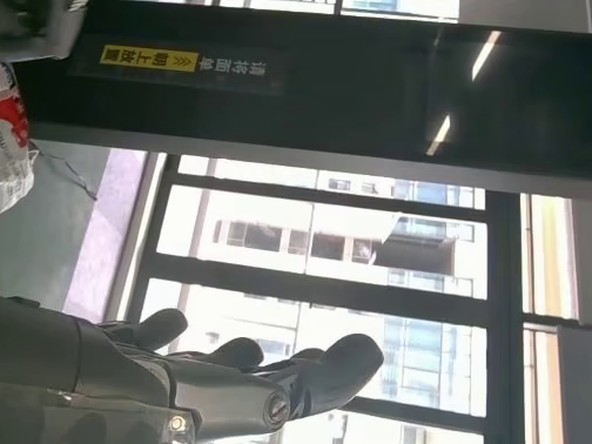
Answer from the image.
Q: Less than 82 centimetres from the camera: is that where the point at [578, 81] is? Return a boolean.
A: true
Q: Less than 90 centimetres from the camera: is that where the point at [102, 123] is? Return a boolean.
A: true
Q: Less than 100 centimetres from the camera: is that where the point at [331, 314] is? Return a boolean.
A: false
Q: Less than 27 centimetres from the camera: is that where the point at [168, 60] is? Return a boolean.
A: false
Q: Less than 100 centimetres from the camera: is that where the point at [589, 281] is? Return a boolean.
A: false
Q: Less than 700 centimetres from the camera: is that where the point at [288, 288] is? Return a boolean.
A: true
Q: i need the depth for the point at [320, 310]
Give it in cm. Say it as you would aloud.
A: two hundred seventy-six centimetres
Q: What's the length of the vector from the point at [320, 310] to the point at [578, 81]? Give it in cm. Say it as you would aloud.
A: two hundred thirty-nine centimetres
